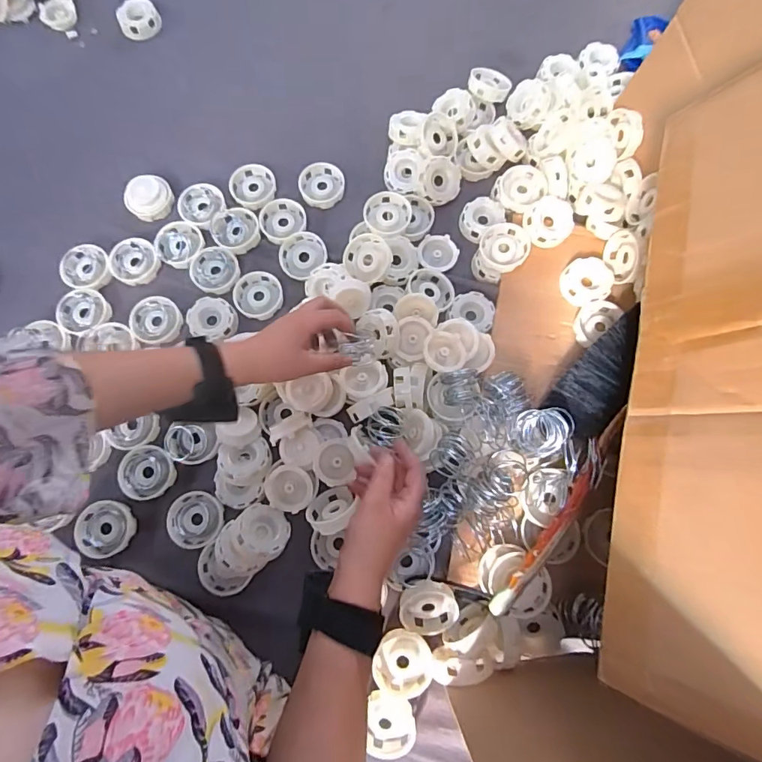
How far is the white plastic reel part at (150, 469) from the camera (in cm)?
55.3
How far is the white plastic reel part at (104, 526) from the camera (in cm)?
53.2
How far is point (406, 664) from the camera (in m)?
0.470
